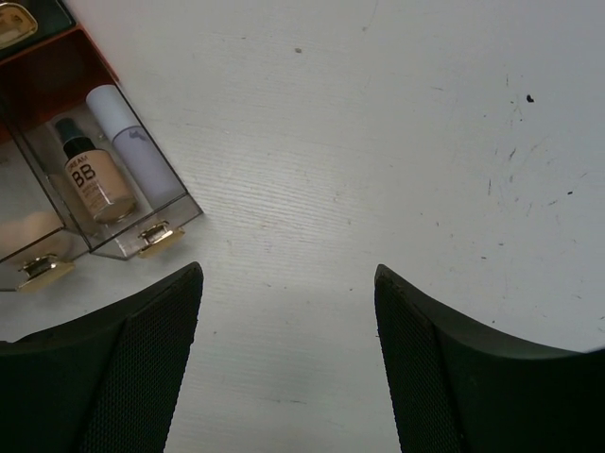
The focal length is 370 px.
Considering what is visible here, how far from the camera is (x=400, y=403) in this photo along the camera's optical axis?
109mm

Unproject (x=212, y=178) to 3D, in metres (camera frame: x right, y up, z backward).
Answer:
(-0.082, 0.048, -0.335)

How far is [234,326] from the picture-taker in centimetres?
31.1

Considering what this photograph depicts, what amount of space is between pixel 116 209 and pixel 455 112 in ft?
1.067

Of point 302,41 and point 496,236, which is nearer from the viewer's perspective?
point 496,236

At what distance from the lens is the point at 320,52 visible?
0.367 meters

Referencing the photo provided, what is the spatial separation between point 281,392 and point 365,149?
0.749 ft

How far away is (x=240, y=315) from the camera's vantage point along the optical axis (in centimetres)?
31.3

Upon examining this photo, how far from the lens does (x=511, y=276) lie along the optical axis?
0.335 meters

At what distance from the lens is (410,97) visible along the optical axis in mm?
364

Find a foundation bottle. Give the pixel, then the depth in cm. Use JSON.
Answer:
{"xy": [95, 183], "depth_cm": 28.7}

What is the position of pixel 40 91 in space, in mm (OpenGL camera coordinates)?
(-223, 120, -311)

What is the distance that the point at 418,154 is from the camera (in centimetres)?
35.3

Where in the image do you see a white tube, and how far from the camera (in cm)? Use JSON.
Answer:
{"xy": [133, 146], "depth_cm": 30.1}

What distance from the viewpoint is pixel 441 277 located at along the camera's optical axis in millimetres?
331

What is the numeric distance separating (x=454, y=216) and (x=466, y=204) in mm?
18

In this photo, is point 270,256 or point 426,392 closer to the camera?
point 426,392

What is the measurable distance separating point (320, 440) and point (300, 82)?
32.1 centimetres

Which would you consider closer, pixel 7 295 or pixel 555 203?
pixel 7 295
